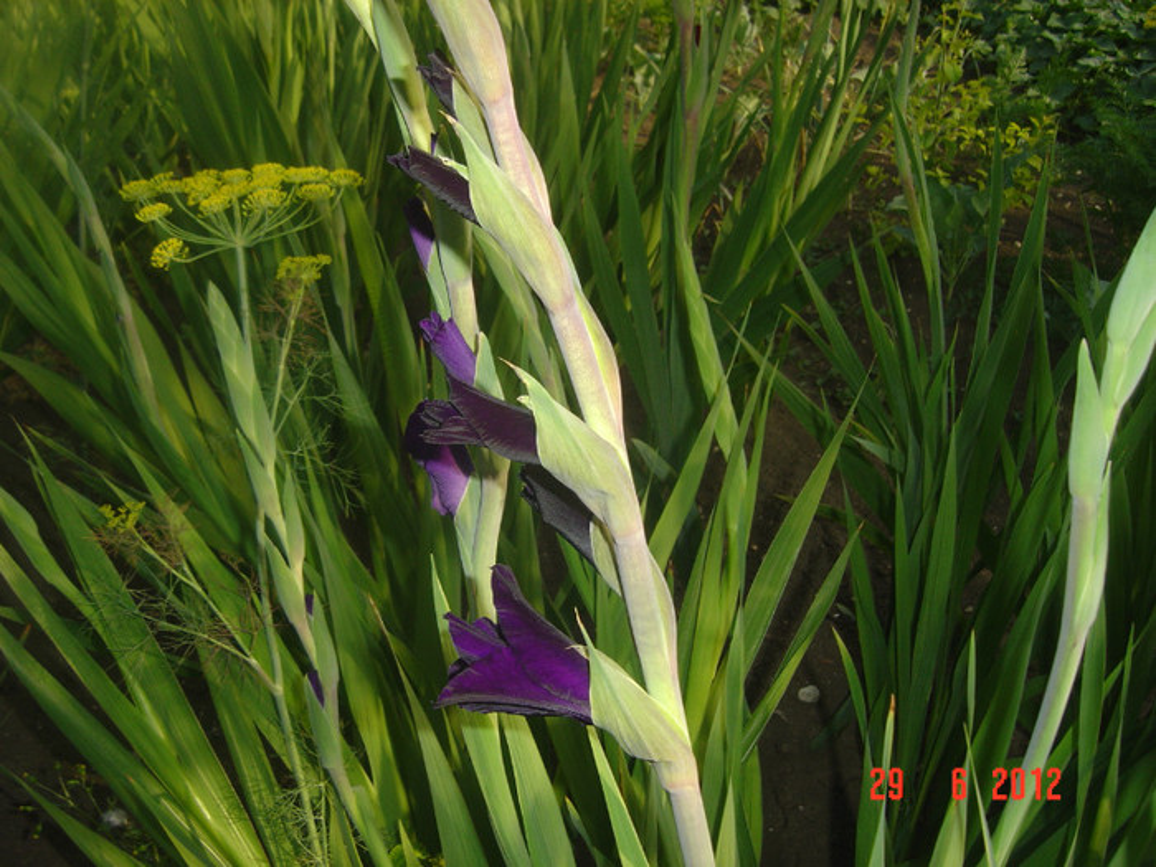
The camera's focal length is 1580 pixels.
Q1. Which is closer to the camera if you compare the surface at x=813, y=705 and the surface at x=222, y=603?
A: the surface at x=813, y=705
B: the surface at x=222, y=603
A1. B

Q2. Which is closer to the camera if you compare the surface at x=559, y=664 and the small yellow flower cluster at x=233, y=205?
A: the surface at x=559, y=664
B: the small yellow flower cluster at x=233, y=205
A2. A

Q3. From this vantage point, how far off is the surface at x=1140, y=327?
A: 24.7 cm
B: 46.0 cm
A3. B

